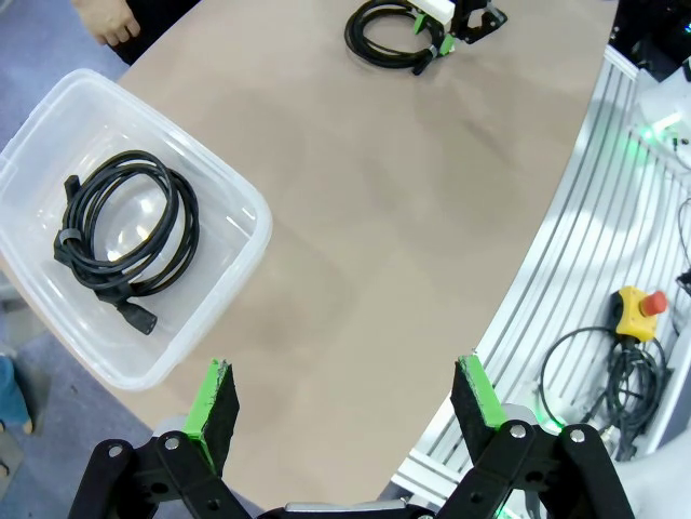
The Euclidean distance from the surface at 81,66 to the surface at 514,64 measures 1961 millimetres.
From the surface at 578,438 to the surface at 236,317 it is 365 millimetres.
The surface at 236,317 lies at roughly 405 millimetres from the camera.
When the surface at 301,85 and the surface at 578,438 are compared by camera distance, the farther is the surface at 301,85.
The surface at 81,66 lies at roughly 1452 millimetres from the camera.
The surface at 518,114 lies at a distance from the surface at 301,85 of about 293 millimetres.
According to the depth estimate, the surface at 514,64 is 489 millimetres from the camera.
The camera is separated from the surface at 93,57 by 1462 millimetres.
